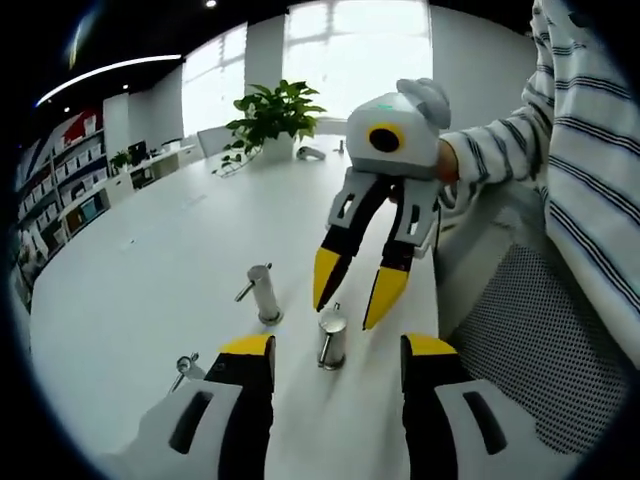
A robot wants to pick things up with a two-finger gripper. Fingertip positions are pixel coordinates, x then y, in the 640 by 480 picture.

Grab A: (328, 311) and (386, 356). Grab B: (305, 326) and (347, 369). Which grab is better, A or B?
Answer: B

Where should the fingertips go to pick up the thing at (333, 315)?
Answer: [[310, 329], [345, 363]]

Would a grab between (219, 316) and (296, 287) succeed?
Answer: Yes

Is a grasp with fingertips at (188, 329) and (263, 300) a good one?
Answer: No

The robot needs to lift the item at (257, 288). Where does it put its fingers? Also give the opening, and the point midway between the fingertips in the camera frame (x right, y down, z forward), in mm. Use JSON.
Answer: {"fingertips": [[237, 303], [285, 295]], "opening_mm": 48, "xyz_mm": [-68, 52, 186]}

